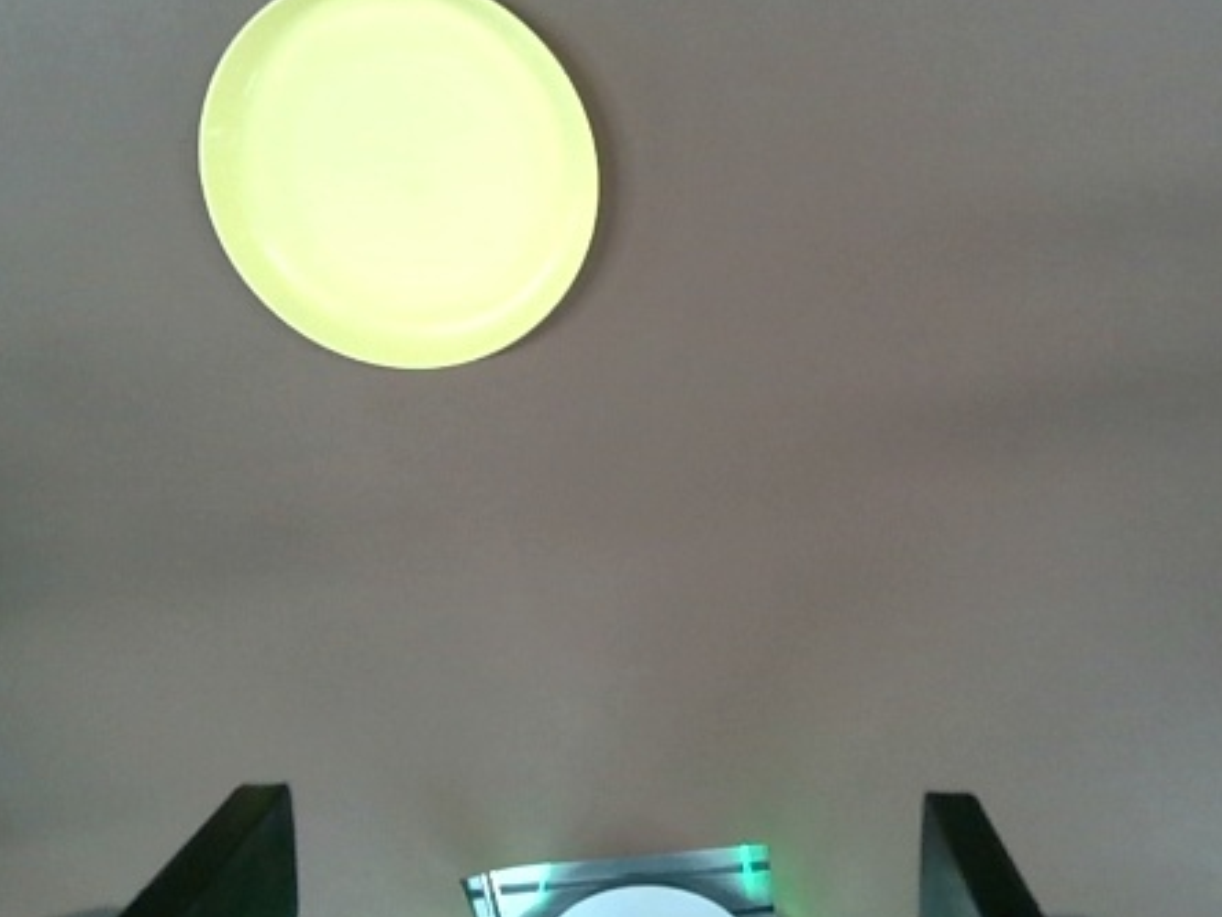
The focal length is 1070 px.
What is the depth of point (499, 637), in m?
0.613
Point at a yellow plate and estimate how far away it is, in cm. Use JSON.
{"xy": [400, 169], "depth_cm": 50.4}
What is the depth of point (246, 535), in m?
0.583
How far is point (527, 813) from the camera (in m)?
0.664
